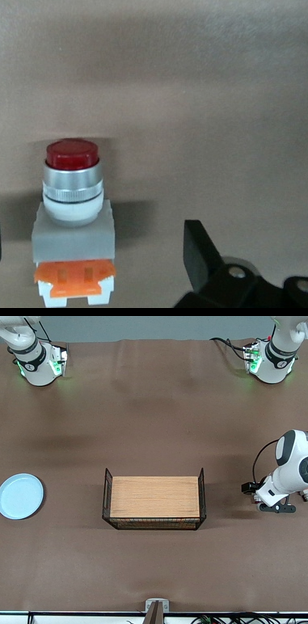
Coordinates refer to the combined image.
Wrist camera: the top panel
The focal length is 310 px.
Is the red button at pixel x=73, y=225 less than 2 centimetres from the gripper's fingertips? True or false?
false
